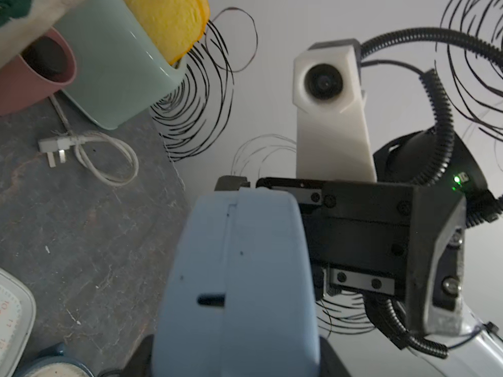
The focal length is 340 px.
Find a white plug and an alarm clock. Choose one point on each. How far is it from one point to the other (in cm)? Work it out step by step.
White plug: pixel (59, 148), depth ≈ 43.9 cm
Alarm clock: pixel (237, 320), depth ≈ 8.2 cm
Offset across the image ≈ 23.2 cm
Depth offset = 43.9 - 8.2 = 35.7 cm
Straight-line distance = √(offset across the image² + depth offset²) = √(23.2² + 35.7²) = 42.6 cm
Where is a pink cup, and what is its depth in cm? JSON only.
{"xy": [31, 78], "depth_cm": 35.4}
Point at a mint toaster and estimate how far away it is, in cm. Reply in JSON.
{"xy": [115, 73], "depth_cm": 48.1}
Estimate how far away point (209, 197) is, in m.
0.12
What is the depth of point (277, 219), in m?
0.11
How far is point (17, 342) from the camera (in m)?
0.31
